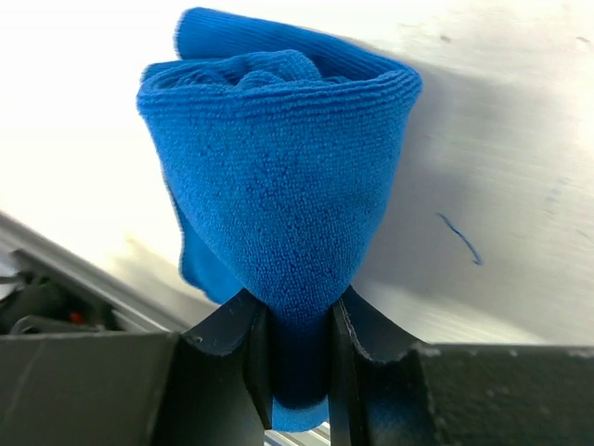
From the camera, how far is point (41, 172)? Answer in centimetres.
=> 31.7 cm
What is the distance between the camera and point (157, 169)? Answer in centimetres.
=> 21.6 cm
Where along the depth axis is point (544, 260), counting from the camera? Answer in centimetres.
=> 11.8 cm
please estimate depth for point (12, 240)
Answer in centimetres.
=> 44.7 cm
Which is the far one, point (316, 369) or point (32, 229)?
=> point (32, 229)
How long would a straight line from point (316, 369) to point (41, 172) be? Answer in centimetres.
=> 32.7 cm
